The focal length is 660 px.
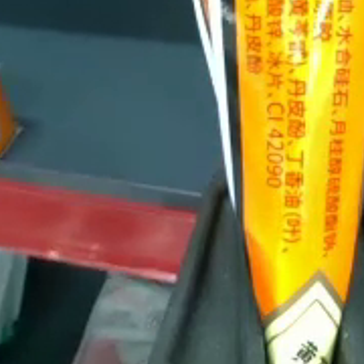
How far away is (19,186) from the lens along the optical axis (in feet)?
1.187

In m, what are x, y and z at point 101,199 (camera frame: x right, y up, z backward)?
(-0.041, -0.009, -0.349)

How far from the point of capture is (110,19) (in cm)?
48.4

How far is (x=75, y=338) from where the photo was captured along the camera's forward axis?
0.776 m

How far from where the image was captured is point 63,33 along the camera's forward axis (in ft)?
1.566

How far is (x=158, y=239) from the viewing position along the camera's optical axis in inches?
13.51

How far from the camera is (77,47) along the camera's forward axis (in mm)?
460

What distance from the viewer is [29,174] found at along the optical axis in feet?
1.182

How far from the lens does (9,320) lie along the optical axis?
773 mm

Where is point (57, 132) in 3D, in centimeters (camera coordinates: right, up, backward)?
(-7.0, 2.7, -38.4)

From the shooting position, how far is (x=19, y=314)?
31.53 inches
